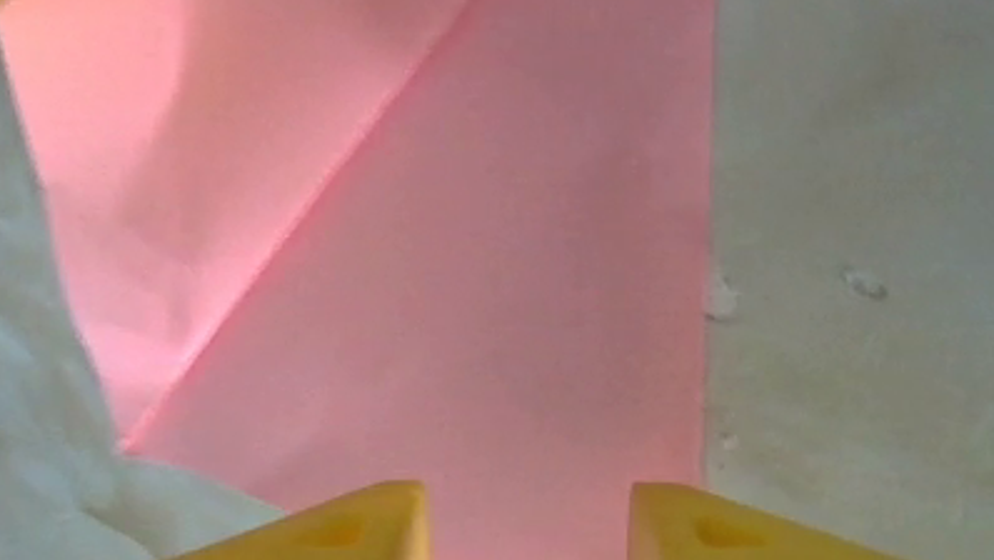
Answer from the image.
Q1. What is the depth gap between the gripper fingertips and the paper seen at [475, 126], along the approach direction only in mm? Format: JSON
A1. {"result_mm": 37}

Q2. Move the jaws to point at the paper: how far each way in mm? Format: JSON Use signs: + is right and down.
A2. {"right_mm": -6, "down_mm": -26}

